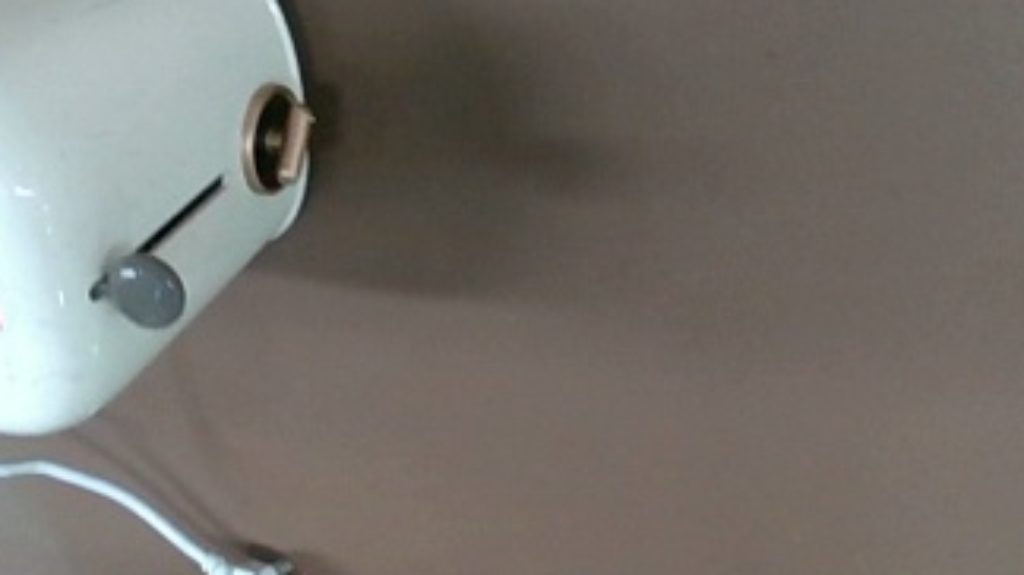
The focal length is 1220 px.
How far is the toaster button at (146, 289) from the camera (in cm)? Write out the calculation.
Actual size: about 2.4 cm
Edge pixels: (112, 269), (182, 312)
Apparent size = sqrt((182 - 112)^2 + (312 - 269)^2) = 82 px
Depth = focal length * actual size / apparent size = 1220 * 2.4 / 82 = 35.7 cm
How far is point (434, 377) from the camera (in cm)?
53.2
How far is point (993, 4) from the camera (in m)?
0.359
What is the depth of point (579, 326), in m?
0.486
